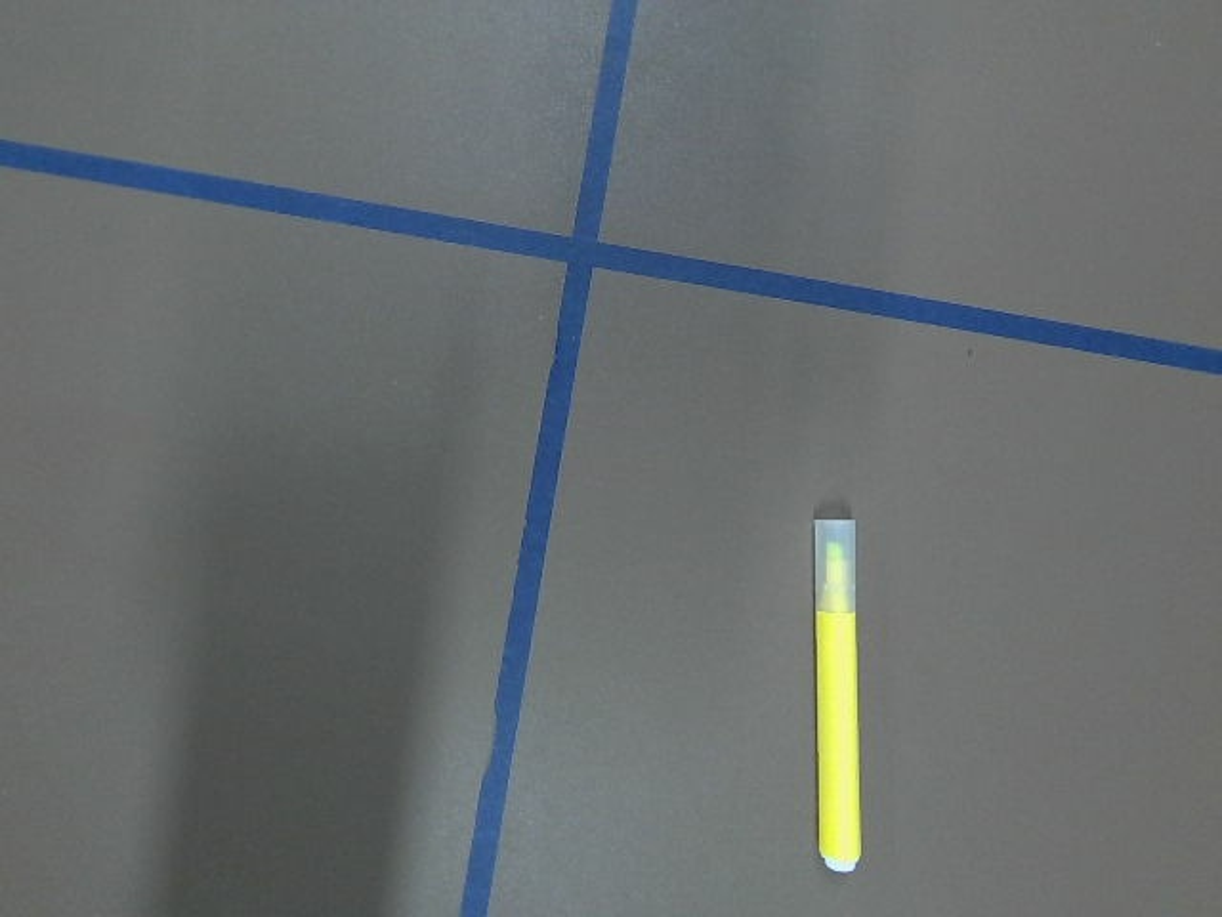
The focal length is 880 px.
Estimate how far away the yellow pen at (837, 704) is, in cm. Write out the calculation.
True size ~ 13.7 cm
Edge pixels: (833, 520), (841, 871)
Apparent size = sqrt((841 - 833)**2 + (871 - 520)**2) = 351 px
Distance from the camera = focal length * true size / apparent size = 880 * 13.7 / 351 = 34.3 cm
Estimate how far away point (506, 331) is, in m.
0.346
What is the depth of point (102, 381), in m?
0.335
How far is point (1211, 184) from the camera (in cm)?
36.7
